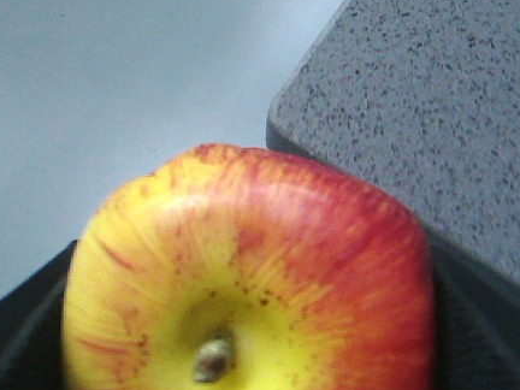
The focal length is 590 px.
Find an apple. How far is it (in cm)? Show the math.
Location: (250, 295)
Edge pixels: (65, 294), (432, 294)
Size in pixels = 432 − 65 = 367 px
Real size ≈ 5.8 cm
Depth = focal length × real size / size in pixels = 590 × 5.8 / 367 = 9.3 cm
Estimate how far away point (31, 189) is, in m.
1.110
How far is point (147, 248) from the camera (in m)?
0.092
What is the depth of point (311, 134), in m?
0.267
